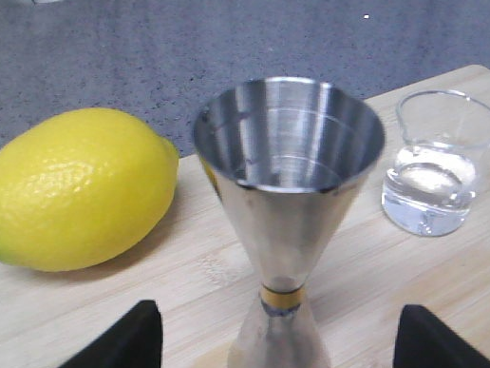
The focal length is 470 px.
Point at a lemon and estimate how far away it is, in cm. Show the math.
Position in the image: (80, 186)
Opposite edges: (78, 109), (78, 267)
Size in the image = 267 - 109 = 158 px
Actual size ≈ 6.8 cm
Distance from the camera = focal length * actual size / size in the image = 470 * 6.8 / 158 = 20.2 cm
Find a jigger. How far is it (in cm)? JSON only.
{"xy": [289, 146], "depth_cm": 13.5}
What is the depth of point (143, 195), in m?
0.202
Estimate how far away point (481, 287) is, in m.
0.223
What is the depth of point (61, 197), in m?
0.183
